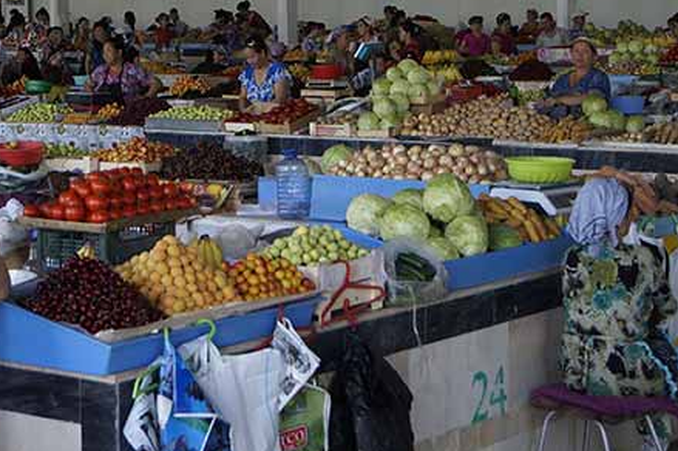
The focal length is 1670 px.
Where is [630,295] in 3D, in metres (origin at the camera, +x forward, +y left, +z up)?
(6.07, -1.04, -0.25)

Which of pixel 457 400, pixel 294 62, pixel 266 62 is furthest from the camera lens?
pixel 294 62

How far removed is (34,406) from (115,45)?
9.71 m

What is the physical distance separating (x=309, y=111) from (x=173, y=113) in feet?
3.54

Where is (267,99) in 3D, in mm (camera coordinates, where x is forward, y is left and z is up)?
(12887, 550, 975)

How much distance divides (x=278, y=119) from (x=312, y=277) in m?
6.90

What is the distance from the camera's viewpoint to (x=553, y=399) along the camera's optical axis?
6085 millimetres

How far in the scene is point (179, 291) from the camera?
200 inches

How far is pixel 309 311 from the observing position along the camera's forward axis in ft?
17.5

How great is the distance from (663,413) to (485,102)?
6.69 meters

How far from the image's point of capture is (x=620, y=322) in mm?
6054

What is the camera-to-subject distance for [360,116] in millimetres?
12227

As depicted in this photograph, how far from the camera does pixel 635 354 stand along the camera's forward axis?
605cm

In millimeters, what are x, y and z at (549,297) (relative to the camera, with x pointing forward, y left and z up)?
(6473, -802, -273)

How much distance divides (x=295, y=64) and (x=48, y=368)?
1410cm

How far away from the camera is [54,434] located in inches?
184

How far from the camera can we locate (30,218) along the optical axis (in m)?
7.51

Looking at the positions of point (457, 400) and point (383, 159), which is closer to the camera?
point (457, 400)

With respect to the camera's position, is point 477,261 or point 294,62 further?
point 294,62

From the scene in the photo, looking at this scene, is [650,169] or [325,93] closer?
[650,169]

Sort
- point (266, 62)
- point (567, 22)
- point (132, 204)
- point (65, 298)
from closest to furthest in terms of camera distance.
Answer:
point (65, 298) → point (132, 204) → point (266, 62) → point (567, 22)

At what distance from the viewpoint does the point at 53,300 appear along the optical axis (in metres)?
4.80

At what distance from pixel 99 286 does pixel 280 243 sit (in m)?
1.15
